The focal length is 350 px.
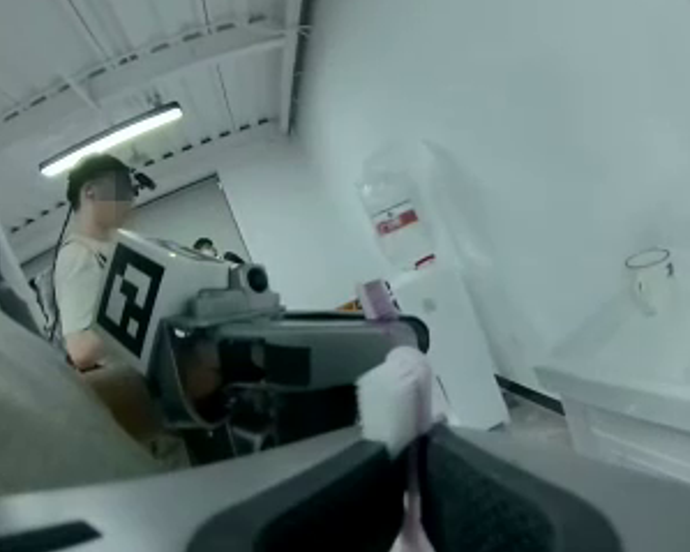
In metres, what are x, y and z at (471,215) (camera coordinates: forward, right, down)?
(1.372, 0.526, -0.249)

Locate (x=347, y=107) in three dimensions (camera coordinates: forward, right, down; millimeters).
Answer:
(2216, -7, -1139)

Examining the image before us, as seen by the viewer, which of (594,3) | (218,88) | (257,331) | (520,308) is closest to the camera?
(257,331)

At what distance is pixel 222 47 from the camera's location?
88.21 inches

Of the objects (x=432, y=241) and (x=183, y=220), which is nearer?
(x=432, y=241)

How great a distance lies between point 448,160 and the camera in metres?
1.370

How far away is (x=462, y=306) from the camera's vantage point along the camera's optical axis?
1.454m

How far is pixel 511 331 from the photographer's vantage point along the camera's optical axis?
1.431 meters

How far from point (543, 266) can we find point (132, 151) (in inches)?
135.41

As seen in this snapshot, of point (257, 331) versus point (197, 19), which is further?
point (197, 19)

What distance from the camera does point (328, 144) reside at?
2.941m

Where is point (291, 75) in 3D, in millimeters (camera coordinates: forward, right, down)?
(2823, -513, -1761)

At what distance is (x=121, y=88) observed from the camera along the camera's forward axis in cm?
212.2

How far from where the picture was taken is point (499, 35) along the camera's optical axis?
82.4 cm

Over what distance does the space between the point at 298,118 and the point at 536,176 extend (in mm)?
3195

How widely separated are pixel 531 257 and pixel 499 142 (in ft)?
1.387

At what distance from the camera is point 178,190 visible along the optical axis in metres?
4.066

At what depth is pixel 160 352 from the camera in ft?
0.582

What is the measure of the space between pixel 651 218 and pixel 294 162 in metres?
3.867

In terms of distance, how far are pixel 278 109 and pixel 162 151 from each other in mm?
1427

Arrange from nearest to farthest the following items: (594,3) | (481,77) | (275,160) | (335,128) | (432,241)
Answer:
(594,3) < (481,77) < (432,241) < (335,128) < (275,160)

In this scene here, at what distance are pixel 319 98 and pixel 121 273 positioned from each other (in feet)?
9.467

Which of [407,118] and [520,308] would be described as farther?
[407,118]
